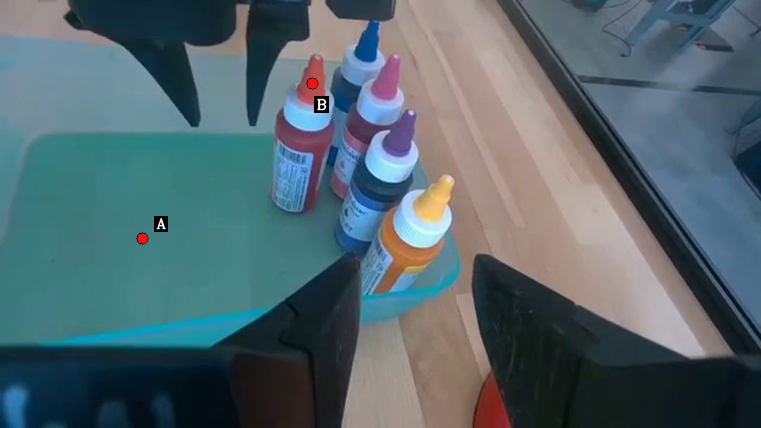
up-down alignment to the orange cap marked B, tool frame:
4.8 centimetres up
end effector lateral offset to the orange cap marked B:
4.7 centimetres left
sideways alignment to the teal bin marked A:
16.1 centimetres left
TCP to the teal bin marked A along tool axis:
12.7 centimetres
